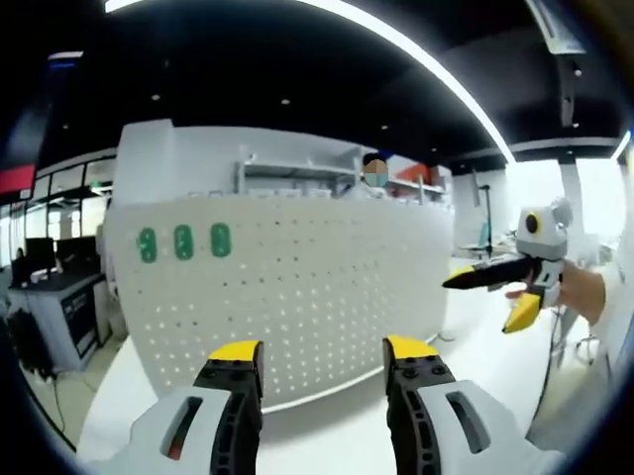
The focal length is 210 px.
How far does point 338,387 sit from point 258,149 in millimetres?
2868

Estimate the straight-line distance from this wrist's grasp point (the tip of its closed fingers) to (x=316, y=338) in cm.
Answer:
22.6

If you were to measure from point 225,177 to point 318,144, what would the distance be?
1498mm

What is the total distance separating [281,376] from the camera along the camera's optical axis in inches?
11.63

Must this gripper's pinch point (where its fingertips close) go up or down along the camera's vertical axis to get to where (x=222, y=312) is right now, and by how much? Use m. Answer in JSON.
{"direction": "down", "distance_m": 0.045}

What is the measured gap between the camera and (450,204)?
436.3 cm

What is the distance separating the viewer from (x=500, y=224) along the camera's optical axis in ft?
11.798

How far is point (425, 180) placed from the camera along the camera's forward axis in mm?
4278

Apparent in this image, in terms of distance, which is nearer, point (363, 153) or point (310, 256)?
point (310, 256)

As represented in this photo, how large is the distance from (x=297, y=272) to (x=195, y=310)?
6.16 inches

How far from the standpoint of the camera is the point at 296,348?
306 millimetres

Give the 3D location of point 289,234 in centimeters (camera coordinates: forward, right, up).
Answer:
(29.4, -4.3, 1.1)

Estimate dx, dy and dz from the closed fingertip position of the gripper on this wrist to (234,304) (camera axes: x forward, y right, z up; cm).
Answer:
(13.7, -11.4, -3.5)

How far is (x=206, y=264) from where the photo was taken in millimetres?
242

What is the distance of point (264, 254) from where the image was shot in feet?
0.912

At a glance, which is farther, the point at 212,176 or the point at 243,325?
the point at 212,176

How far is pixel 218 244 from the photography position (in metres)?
0.249

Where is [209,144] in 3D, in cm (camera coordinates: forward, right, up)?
(227.4, -144.6, 126.7)

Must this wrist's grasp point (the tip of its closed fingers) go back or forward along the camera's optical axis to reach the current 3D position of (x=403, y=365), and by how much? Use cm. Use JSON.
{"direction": "back", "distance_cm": 5.3}

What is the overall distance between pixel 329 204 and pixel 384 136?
3514 millimetres

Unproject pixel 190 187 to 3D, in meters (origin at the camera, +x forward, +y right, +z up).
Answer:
(2.212, -1.614, 0.677)

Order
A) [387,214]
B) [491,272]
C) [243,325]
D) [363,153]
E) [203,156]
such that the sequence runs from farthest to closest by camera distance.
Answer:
[363,153] > [203,156] > [387,214] > [243,325] > [491,272]

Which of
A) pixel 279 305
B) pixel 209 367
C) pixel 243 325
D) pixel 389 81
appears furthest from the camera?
pixel 389 81

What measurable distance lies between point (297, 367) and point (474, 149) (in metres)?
5.315

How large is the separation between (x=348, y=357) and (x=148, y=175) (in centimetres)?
275.0

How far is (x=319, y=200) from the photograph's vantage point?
0.313m

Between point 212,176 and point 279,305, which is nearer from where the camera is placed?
point 279,305
